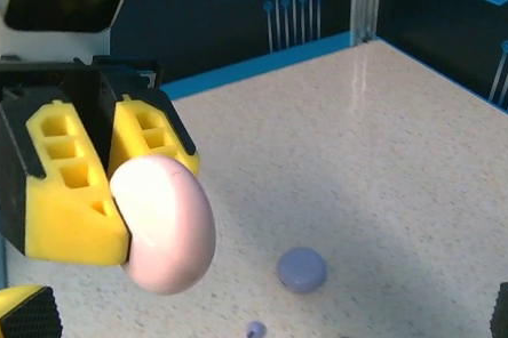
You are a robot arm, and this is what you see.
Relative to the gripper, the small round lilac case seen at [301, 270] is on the right.
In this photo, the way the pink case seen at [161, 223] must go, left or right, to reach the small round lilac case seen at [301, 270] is right.
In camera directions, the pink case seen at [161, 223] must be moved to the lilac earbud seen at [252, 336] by 1.9 cm to the right, 15.4 cm down and 26.8 cm forward.
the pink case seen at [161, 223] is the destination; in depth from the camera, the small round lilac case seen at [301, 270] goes closer
